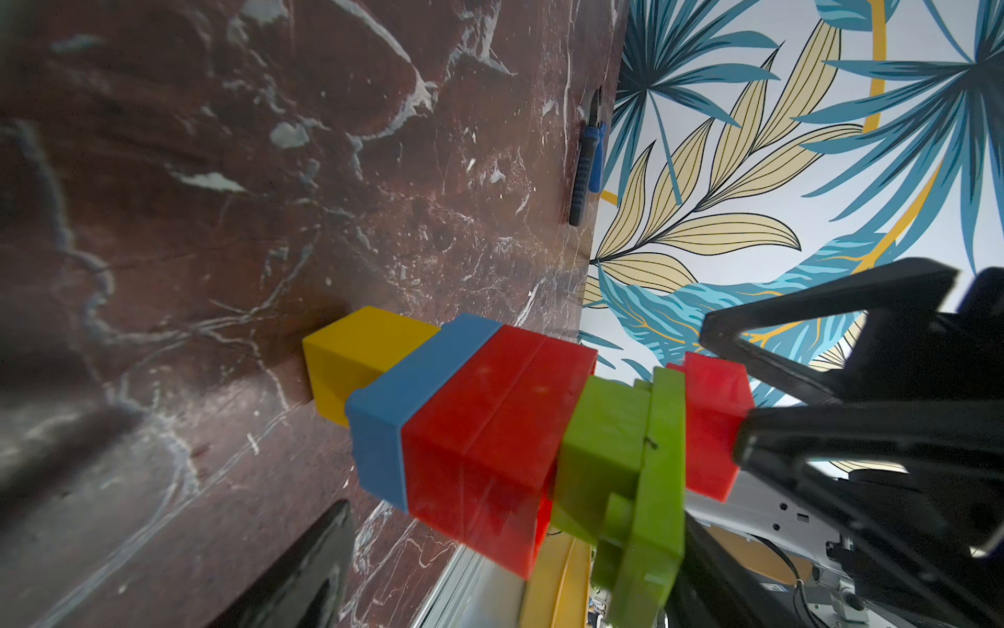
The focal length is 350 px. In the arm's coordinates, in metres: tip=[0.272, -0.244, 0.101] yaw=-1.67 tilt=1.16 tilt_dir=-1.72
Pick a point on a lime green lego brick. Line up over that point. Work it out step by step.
Lime green lego brick: at (604, 435)
Spot straight below the gripper: (276, 411)
Offset right in the image ≈ 0.016 m
Offset up in the image ≈ 0.021 m, ignoring height (the point only appears below the landing spot because of the viewpoint)
Image right, in the arm's axes = (cos(yaw), sin(yaw)) = (cos(-1.67), sin(-1.67)) = (-0.099, -0.995)
Image up, in the arm's axes = (-sin(yaw), cos(yaw)) = (0.995, -0.099)
Move = offset right · image right + offset up · image up = 0.016 · (-0.099, -0.995) + 0.021 · (0.995, -0.099) = (0.019, -0.018) m
Target = tip + move = (0.272, -0.244) + (0.019, -0.018) = (0.291, -0.262) m
Distance to move = √(0.019² + (-0.018)²) = 0.026 m
Already lined up (within 0.02 m)? 0.026 ≥ 0.02, so no
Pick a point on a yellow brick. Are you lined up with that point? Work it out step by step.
Yellow brick: at (364, 343)
Spot straight below the gripper: (276, 411)
Offset right in the image ≈ 0.022 m
Offset up in the image ≈ 0.021 m
Image right, in the arm's axes = (cos(yaw), sin(yaw)) = (cos(-1.67), sin(-1.67)) = (-0.099, -0.995)
Image up, in the arm's axes = (-sin(yaw), cos(yaw)) = (0.995, -0.099)
Move = offset right · image right + offset up · image up = 0.022 · (-0.099, -0.995) + 0.021 · (0.995, -0.099) = (0.019, -0.024) m
Target = tip + move = (0.272, -0.244) + (0.019, -0.024) = (0.291, -0.268) m
Distance to move = √(0.019² + (-0.024)²) = 0.031 m
Lined up (within 0.02 m)? 0.031 ≥ 0.02, so no
